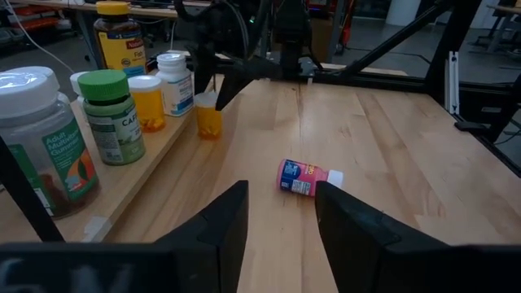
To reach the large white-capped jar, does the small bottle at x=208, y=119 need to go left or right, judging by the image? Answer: left
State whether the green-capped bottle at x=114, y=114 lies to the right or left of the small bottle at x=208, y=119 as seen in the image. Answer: left
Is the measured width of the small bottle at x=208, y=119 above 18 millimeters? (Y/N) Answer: Y
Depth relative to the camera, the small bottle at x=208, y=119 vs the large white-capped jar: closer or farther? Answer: farther
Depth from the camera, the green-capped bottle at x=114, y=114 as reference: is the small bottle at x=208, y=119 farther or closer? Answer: farther
